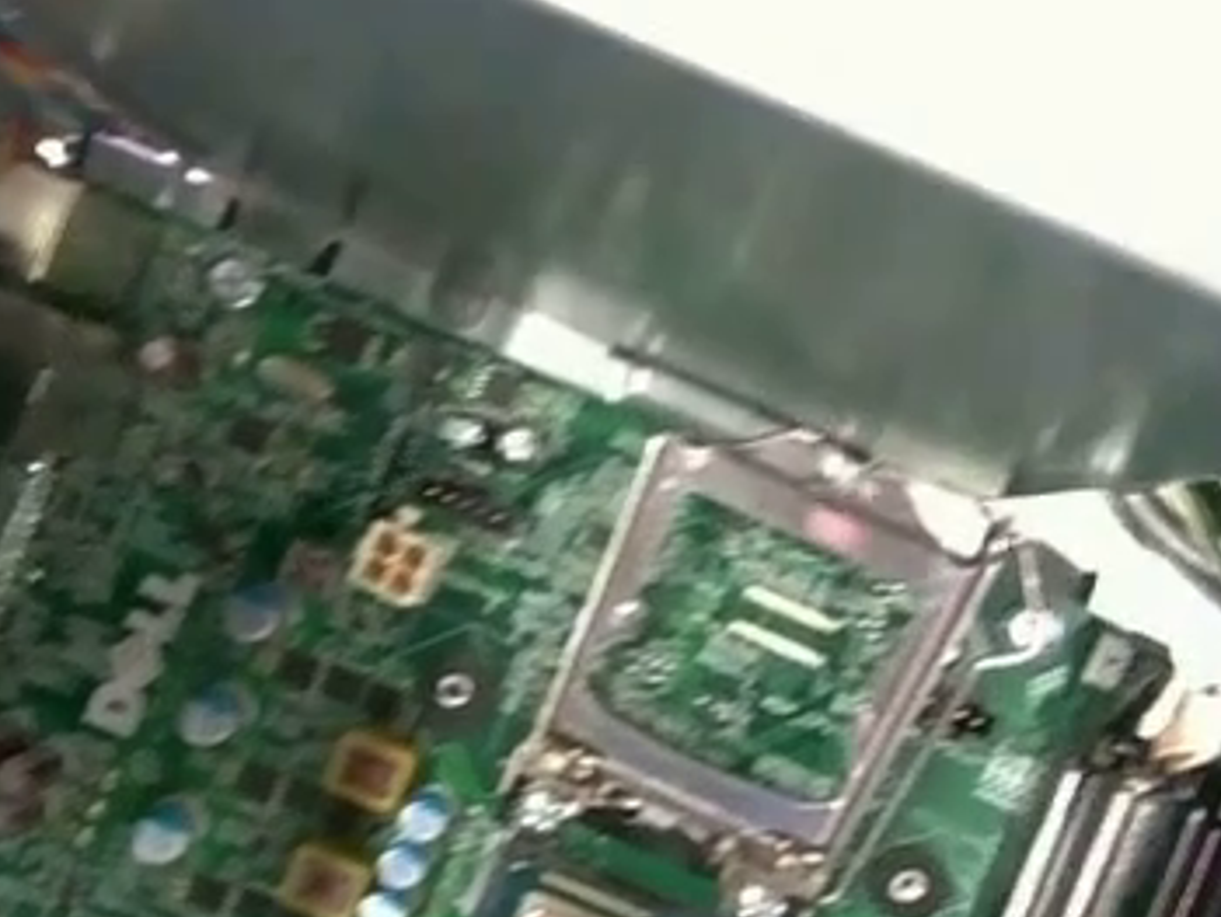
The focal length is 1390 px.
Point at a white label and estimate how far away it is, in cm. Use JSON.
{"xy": [134, 660], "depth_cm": 21.1}
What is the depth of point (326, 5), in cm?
9.1
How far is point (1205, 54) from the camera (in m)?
0.071
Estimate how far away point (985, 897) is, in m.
0.211
